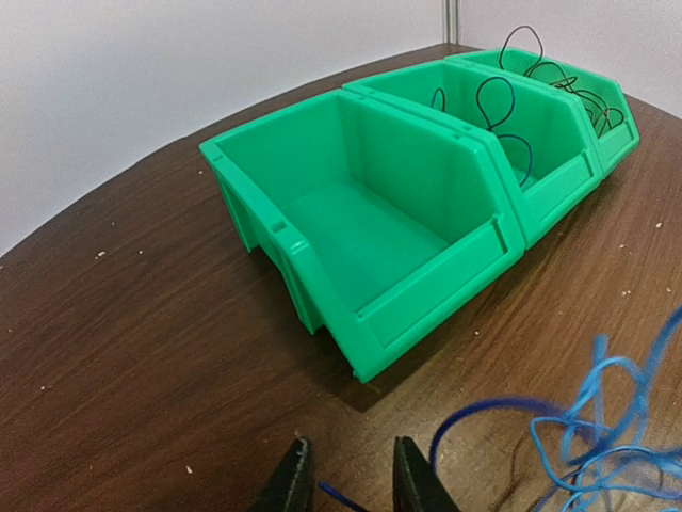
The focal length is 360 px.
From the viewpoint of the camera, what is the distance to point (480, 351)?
0.18 metres

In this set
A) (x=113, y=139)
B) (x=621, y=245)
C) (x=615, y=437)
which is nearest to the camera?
(x=615, y=437)

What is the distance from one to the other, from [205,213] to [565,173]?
0.962ft

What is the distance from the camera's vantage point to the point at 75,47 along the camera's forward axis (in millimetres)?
303

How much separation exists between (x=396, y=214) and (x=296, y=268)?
13.9 centimetres

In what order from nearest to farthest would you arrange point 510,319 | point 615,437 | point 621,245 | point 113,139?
point 615,437 → point 510,319 → point 621,245 → point 113,139

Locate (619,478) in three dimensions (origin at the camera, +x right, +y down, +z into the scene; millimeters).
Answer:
(131, 102, 118)

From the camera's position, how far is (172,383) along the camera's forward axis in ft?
0.62

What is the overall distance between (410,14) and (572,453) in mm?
756

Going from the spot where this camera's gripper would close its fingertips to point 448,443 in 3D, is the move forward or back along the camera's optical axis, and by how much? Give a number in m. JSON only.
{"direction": "forward", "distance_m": 0.058}

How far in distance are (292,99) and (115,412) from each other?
451 mm

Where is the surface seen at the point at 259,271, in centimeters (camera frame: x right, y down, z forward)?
(-6.3, 0.3, 24.4)

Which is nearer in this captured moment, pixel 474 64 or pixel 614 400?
pixel 614 400

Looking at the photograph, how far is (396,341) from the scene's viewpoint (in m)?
0.15

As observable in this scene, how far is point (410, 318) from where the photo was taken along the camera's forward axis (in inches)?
6.32

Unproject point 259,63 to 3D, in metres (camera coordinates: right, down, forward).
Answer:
(-0.140, -0.315, 0.484)

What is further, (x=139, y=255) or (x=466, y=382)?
(x=139, y=255)

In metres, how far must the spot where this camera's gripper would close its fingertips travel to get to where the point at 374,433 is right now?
0.07

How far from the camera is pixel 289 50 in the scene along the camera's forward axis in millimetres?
501

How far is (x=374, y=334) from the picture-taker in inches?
6.03

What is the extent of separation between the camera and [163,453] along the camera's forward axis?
0.16 meters

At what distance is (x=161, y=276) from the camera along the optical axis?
25.4 cm

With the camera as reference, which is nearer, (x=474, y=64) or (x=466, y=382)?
(x=466, y=382)

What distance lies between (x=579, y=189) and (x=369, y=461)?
0.22 metres

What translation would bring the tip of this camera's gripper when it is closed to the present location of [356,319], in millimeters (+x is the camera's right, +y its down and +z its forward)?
(2, -31, 55)

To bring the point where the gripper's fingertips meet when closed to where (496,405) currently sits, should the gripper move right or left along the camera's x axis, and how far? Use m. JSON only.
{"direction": "right", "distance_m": 0.072}

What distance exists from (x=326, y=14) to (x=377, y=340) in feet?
1.88
